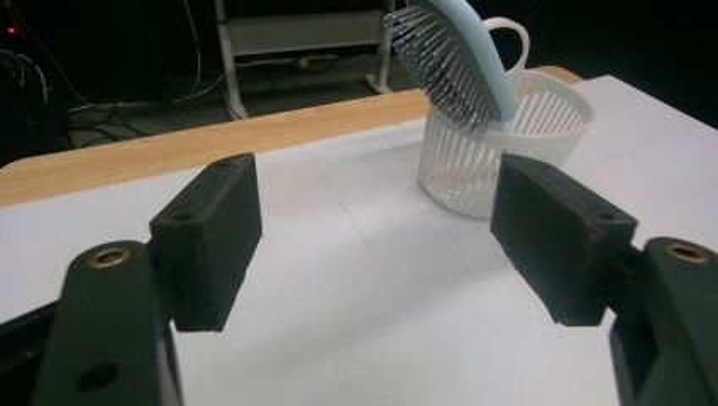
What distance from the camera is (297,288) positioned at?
0.861 feet

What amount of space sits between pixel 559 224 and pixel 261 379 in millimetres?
196

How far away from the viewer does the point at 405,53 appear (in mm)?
227

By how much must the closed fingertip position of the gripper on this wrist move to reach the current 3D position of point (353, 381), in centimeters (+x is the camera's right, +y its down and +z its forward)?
(-0.9, 11.2, 11.2)

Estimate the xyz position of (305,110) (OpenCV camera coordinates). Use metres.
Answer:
(-0.069, -0.119, 0.473)

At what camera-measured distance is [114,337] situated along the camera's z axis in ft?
0.174

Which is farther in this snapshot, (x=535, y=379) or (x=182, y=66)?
(x=182, y=66)

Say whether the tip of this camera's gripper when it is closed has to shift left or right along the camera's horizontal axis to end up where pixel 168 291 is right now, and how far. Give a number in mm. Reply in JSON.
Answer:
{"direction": "left", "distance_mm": 43}

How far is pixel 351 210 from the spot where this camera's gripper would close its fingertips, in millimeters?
217

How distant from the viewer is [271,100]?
173.7 centimetres

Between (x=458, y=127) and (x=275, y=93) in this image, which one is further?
(x=275, y=93)

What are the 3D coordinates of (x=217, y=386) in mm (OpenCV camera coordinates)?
(-82, 106, 211)

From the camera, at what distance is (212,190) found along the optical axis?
8.7 cm

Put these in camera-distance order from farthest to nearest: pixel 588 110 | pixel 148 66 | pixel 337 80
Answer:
1. pixel 337 80
2. pixel 148 66
3. pixel 588 110

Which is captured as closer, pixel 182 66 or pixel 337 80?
pixel 182 66

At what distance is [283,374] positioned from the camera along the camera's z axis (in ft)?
0.720

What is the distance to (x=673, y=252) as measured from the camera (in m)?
0.070

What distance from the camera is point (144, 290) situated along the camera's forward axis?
6.2 cm

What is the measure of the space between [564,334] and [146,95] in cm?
161.3

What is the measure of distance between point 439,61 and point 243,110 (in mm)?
1515

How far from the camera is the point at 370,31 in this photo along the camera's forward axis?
1.754m

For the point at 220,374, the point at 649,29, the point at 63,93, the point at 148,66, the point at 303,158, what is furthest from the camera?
the point at 63,93

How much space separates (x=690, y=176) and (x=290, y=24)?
1.518 m

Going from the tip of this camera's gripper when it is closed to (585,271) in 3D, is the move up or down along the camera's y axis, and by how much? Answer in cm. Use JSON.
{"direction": "down", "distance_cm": 1.9}

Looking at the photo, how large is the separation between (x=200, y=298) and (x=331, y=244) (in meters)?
0.218

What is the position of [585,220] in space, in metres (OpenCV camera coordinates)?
(0.047, 0.004, 0.076)

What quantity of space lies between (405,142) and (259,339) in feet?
0.847
